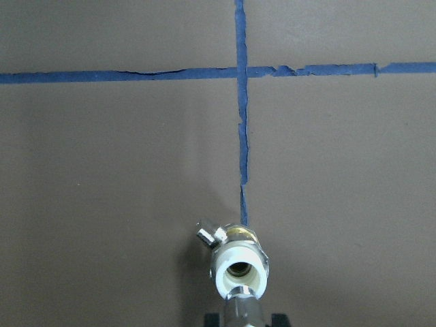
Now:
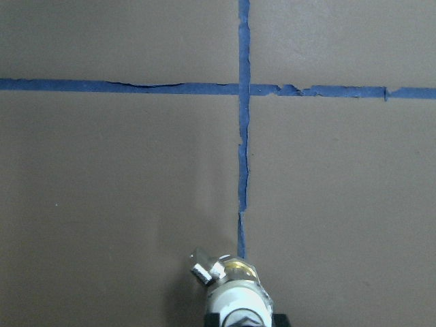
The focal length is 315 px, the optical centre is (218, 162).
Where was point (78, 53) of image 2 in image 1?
[88, 45]
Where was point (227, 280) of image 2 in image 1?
[227, 241]
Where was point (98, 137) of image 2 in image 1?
[111, 122]
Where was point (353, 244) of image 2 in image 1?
[345, 210]
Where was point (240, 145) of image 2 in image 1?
[239, 124]
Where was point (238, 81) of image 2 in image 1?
[236, 64]
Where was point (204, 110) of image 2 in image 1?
[206, 93]
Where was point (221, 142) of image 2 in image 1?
[222, 122]
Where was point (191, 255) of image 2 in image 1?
[197, 223]
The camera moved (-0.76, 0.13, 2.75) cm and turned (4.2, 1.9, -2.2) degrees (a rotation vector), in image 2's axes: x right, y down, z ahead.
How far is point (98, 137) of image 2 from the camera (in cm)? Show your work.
Match in image 1: (111, 122)
Lens distortion: small
With the camera's turn undone = (111, 122) rotated by (-4.2, -1.9, 2.2) degrees = (101, 141)
Shift in y = 141 - 137 = 4 px, too small to triangulate
Depth by eye ≈ 26.5 cm
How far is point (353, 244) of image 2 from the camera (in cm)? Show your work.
Match in image 1: (345, 210)
Lens distortion: small
With the camera's turn undone = (345, 210) rotated by (-4.2, -1.9, 2.2) degrees = (332, 238)
Shift in x = 332 - 353 = -21 px
Pixels from centre = 332 - 218 = 114 px
Depth = (focal length · move right - pixels from centre · move ahead) / shift = (315 · (-0.76) - 114 · 2.75) / (-21) = (-239.4 - 313.5) / (-21) = -552.9 / (-21) = 26.3 cm
